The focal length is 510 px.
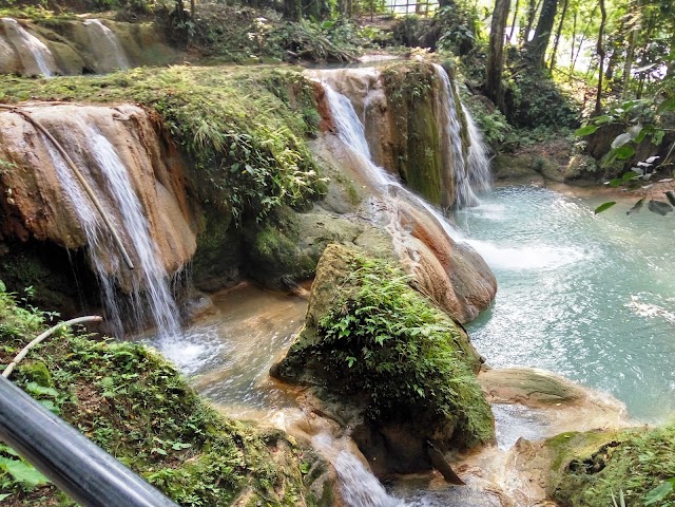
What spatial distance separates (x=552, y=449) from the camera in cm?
488

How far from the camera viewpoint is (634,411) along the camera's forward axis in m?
6.11

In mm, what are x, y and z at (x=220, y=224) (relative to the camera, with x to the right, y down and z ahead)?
(-1626, -405, 7066)

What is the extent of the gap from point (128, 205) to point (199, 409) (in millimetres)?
3328

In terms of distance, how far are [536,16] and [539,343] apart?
20.3 m

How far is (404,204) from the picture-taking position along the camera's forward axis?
895 centimetres

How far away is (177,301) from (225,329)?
79 cm

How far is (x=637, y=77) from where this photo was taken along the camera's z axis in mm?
16062

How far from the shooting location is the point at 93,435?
287 cm

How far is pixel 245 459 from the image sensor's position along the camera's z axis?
11.0ft

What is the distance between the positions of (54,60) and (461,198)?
33.2ft

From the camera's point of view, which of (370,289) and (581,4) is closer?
(370,289)

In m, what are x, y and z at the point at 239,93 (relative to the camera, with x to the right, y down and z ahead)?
(-1.66, -2.72, 8.63)

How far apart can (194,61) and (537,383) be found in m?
12.0

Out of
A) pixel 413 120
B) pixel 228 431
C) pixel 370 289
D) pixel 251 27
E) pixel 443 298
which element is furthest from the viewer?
pixel 251 27

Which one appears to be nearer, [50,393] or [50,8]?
[50,393]

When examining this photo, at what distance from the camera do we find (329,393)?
4809 mm

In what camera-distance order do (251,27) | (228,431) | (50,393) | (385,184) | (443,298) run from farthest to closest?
(251,27), (385,184), (443,298), (228,431), (50,393)

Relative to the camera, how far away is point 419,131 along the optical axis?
11.7m

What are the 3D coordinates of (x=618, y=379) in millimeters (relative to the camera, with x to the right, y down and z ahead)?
(3789, 1699, 6828)

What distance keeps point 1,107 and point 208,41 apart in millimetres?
9997

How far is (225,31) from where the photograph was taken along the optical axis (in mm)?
14922

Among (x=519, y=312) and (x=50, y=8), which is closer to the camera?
(x=519, y=312)
